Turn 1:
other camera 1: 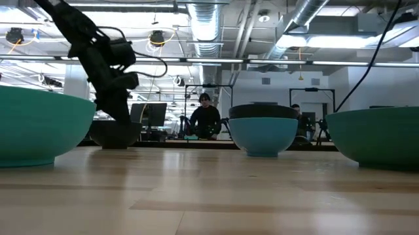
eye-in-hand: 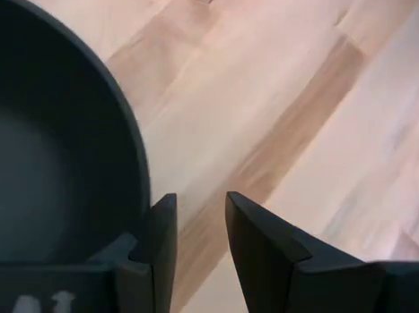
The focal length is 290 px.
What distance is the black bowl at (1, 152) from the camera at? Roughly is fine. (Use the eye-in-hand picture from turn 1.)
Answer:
156 millimetres
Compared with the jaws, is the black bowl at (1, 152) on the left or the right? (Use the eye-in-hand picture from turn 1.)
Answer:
left
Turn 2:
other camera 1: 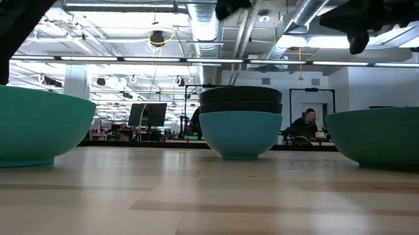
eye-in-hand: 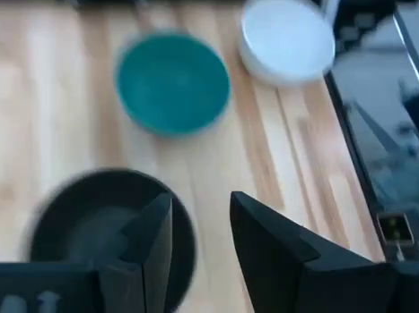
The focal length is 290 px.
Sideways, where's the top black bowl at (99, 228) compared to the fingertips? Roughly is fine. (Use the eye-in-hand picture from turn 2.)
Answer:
93 millimetres left
